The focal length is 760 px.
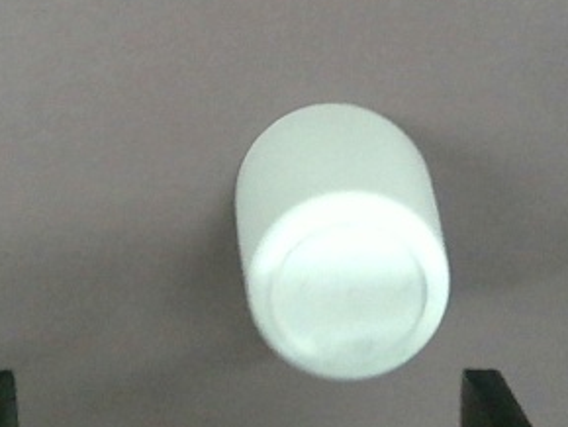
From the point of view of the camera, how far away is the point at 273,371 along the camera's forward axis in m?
0.316

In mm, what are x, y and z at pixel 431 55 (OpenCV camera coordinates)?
(55, -58, 276)

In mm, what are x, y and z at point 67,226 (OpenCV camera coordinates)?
(-84, 5, 295)

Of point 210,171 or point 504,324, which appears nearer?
point 210,171

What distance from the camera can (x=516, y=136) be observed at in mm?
286

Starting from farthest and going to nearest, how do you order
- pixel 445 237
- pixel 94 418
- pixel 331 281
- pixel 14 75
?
1. pixel 94 418
2. pixel 445 237
3. pixel 14 75
4. pixel 331 281

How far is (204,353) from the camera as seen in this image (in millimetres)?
313

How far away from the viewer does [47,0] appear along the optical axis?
26.7cm

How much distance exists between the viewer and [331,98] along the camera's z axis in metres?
0.281

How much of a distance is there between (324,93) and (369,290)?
3.63 inches

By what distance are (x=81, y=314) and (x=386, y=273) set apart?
0.475 feet

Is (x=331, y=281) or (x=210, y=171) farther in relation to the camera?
(x=210, y=171)

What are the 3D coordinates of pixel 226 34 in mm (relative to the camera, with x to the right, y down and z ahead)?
(-21, -66, 272)

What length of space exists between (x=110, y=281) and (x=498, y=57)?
0.172 meters

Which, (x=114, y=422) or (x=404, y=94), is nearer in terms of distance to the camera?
(x=404, y=94)

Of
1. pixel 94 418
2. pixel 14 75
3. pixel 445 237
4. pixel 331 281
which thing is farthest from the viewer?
pixel 94 418

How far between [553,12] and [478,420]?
0.184m

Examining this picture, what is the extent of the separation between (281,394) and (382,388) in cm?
4.2

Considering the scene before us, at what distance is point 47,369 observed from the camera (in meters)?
0.314

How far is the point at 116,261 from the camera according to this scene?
0.300 m

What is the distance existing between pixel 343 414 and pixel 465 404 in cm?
18.0

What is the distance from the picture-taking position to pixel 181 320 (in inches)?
12.13

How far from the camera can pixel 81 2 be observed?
0.877ft
